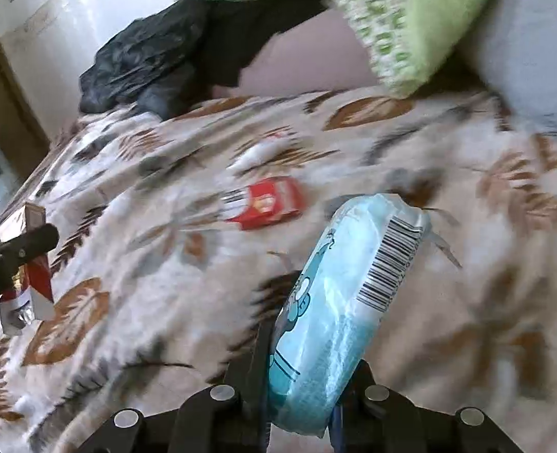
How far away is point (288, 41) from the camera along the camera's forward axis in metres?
0.610

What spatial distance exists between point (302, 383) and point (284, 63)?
686mm

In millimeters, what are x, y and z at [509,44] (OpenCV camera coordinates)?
(372, -311, 350)

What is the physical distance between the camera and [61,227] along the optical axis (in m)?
0.439

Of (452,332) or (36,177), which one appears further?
(36,177)

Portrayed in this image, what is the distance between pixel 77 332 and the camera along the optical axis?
29.9 centimetres

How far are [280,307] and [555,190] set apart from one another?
0.364 m

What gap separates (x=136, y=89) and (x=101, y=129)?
0.184 meters

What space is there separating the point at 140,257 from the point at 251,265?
0.514 feet

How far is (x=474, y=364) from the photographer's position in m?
0.179

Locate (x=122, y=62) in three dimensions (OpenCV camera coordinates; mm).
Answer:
(-400, -424, 657)

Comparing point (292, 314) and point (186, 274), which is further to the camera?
point (186, 274)

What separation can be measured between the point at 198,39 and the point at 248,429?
2.548 ft

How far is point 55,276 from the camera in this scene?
380mm

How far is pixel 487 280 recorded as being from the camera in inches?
8.83

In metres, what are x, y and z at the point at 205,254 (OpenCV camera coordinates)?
(-0.081, 0.030, 0.343)

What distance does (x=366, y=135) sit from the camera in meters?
0.450

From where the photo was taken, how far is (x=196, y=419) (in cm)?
6.2

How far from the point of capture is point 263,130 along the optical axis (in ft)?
1.740

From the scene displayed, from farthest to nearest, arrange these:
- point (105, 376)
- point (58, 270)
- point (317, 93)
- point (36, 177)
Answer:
point (36, 177) → point (317, 93) → point (58, 270) → point (105, 376)

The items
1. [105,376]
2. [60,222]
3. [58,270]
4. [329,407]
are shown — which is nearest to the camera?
[329,407]

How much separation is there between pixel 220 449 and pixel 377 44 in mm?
620

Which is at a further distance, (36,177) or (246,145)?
(36,177)
